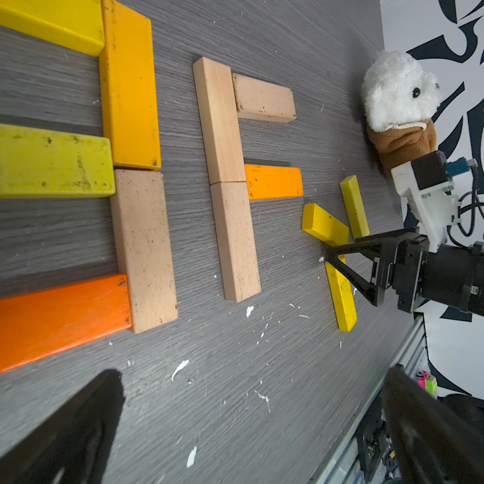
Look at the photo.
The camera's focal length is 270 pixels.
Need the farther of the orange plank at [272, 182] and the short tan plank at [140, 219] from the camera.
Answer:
The orange plank
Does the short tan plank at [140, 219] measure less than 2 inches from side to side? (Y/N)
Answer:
Y
